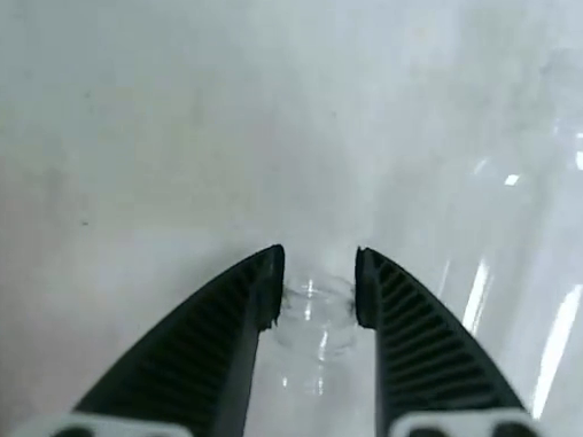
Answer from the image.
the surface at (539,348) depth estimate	15.0 cm.
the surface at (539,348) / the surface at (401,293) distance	6.2 cm.
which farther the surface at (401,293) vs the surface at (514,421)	The surface at (401,293).
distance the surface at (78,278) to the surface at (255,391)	5.9 cm.
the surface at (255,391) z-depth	15.4 cm.
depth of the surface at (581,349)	15.0 cm.
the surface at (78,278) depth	14.6 cm.
